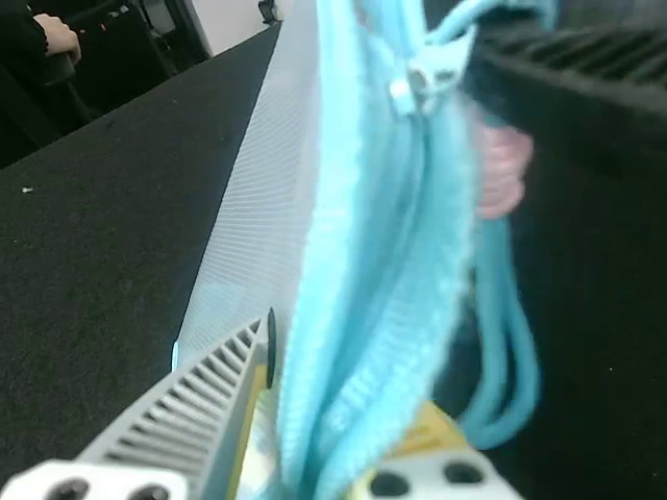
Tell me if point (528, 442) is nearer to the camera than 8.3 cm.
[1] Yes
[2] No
2
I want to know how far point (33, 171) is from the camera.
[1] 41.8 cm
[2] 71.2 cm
1
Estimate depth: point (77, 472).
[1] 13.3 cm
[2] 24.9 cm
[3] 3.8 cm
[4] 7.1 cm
4
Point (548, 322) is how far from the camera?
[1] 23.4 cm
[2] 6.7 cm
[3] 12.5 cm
1
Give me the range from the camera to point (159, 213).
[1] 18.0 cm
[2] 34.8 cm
2
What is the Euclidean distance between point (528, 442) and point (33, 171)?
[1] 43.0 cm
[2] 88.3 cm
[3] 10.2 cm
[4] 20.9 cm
1
